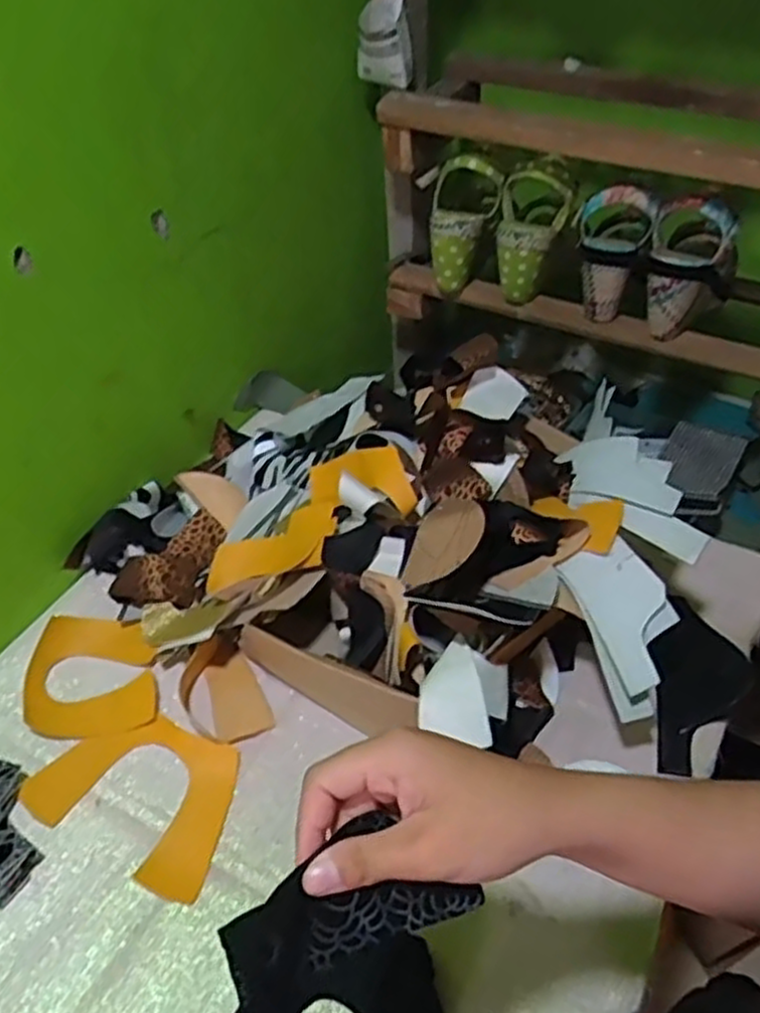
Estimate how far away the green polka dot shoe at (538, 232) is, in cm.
86.3
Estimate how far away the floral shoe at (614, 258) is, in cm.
85.9
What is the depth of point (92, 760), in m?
0.615
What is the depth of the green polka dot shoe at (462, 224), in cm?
88.5
